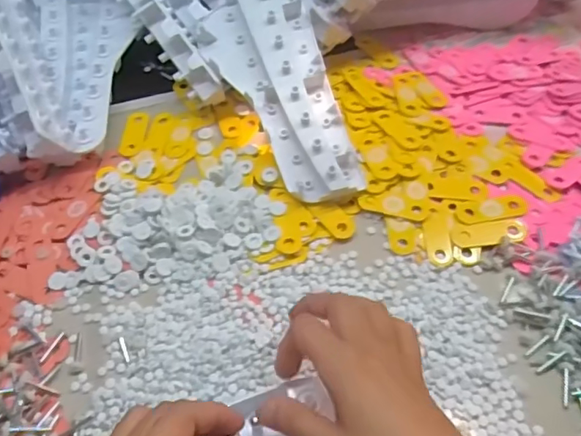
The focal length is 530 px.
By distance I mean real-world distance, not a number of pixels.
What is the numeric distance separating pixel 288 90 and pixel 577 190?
28.7 centimetres

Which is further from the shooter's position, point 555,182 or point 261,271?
point 555,182

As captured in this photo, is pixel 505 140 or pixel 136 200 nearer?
pixel 136 200

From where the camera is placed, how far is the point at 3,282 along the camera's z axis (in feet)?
1.48

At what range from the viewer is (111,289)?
1.486 ft

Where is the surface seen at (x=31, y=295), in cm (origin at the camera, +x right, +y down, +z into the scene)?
(-21.9, 6.6, 44.5)

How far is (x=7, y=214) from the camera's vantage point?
1.574 ft

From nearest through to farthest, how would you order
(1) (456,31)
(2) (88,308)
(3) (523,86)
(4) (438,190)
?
(2) (88,308) → (4) (438,190) → (3) (523,86) → (1) (456,31)

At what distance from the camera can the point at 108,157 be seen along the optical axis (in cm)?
53.2

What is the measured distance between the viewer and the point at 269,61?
0.50 metres

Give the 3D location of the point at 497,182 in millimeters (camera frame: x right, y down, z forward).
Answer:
(195, -34, 507)

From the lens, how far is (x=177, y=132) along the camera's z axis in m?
0.55

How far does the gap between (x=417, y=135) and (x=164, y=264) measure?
0.27 metres

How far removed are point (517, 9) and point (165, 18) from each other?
1.318ft

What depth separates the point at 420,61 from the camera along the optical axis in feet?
2.00

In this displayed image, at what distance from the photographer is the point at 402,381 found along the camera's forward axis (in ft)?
1.07

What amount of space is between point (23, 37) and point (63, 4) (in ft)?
0.34

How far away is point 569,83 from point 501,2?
12.1cm

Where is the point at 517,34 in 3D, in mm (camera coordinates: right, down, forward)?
(271, -219, 639)

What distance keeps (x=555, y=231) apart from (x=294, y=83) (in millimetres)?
269

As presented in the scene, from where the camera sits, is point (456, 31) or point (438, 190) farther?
point (456, 31)

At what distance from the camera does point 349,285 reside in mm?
457

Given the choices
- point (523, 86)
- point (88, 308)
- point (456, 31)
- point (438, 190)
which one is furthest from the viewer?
point (456, 31)
